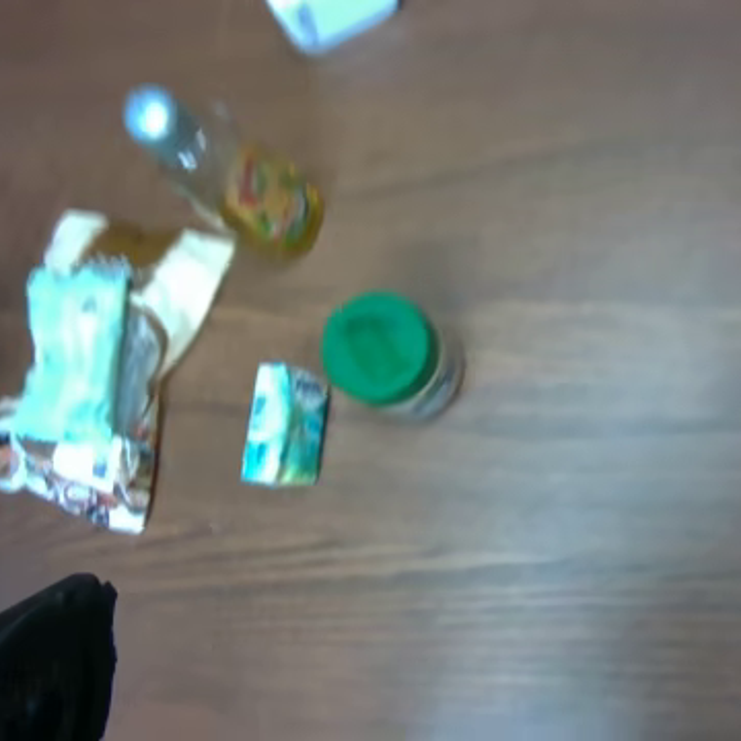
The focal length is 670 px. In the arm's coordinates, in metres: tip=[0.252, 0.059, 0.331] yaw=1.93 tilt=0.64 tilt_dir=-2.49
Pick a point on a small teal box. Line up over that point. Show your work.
Small teal box: pixel (287, 420)
Spot straight below the gripper: (580, 520)
Gap right in the picture: about -0.182 m
Gap up in the picture: about 0.061 m
Picture right, in the arm's axes = (cos(yaw), sin(yaw)) = (cos(1.93), sin(1.93)) = (-0.352, 0.936)
Picture up, in the arm's axes = (-sin(yaw), cos(yaw)) = (-0.936, -0.352)
Move = gap right * picture right + gap up * picture up = -0.182 * (-0.352, 0.936) + 0.061 * (-0.936, -0.352) = (0.007, -0.192) m
New position = tip + move = (0.252, 0.059) + (0.007, -0.192) = (0.259, -0.133) m
Distance to move = sqrt(0.007^2 + (-0.192)^2) = 0.192 m
Lined up to begin with (within 0.02 m)? 0.192 >= 0.02, so no
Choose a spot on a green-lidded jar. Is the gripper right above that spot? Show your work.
Green-lidded jar: pixel (385, 355)
Spot straight below the gripper: (580, 520)
Gap right in the picture: about -0.104 m
Gap up in the picture: about 0.093 m
Picture right, in the arm's axes = (cos(yaw), sin(yaw)) = (cos(1.93), sin(1.93)) = (-0.352, 0.936)
Picture up, in the arm's axes = (-sin(yaw), cos(yaw)) = (-0.936, -0.352)
Move = gap right * picture right + gap up * picture up = -0.104 * (-0.352, 0.936) + 0.093 * (-0.936, -0.352) = (-0.050, -0.130) m
New position = tip + move = (0.252, 0.059) + (-0.050, -0.130) = (0.202, -0.071) m
Distance to move = sqrt((-0.050)^2 + (-0.130)^2) = 0.139 m
Lined up (within 0.02 m)? 0.139 >= 0.02, so no
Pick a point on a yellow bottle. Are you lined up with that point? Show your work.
Yellow bottle: pixel (235, 175)
Spot straight below the gripper: (580, 520)
Gap right in the picture: about -0.196 m
Gap up in the picture: about 0.202 m
Picture right, in the arm's axes = (cos(yaw), sin(yaw)) = (cos(1.93), sin(1.93)) = (-0.352, 0.936)
Picture up, in the arm's axes = (-sin(yaw), cos(yaw)) = (-0.936, -0.352)
Move = gap right * picture right + gap up * picture up = -0.196 * (-0.352, 0.936) + 0.202 * (-0.936, -0.352) = (-0.120, -0.255) m
New position = tip + move = (0.252, 0.059) + (-0.120, -0.255) = (0.132, -0.196) m
Distance to move = sqrt((-0.120)^2 + (-0.255)^2) = 0.282 m
Lined up (within 0.02 m)? 0.282 >= 0.02, so no
